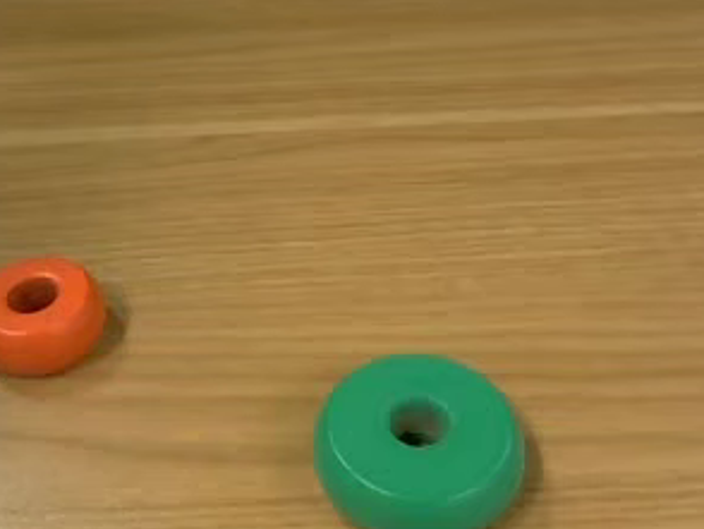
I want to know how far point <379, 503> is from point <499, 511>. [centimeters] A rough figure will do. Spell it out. Three centimetres
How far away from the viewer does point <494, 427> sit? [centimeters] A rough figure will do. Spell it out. Twenty-six centimetres
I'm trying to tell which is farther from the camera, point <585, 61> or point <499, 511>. Point <585, 61>
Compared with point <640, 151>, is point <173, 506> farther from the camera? No
